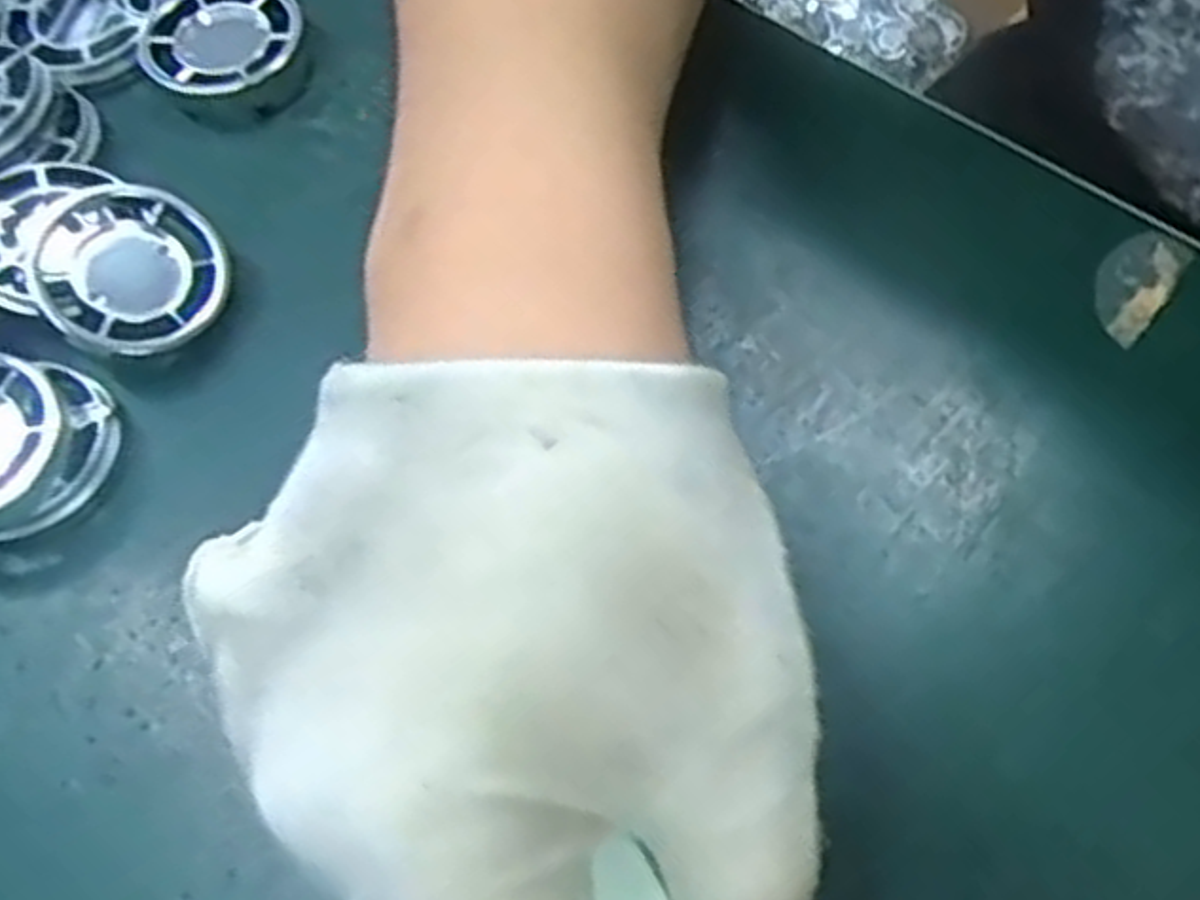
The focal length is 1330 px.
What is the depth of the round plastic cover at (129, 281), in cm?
29.2
